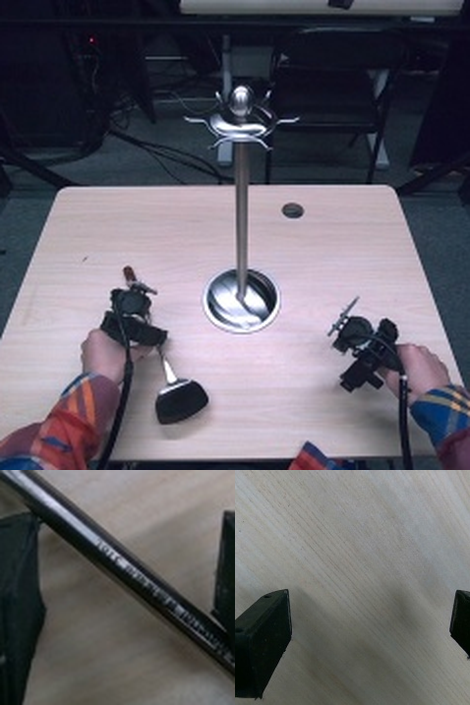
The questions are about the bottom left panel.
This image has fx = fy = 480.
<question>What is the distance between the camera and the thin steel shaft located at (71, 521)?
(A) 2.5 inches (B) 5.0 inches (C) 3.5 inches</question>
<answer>C</answer>
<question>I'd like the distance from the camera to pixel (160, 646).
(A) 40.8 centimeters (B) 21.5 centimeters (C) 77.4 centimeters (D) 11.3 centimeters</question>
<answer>D</answer>
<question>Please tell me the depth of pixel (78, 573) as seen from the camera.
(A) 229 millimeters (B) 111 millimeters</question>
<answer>B</answer>
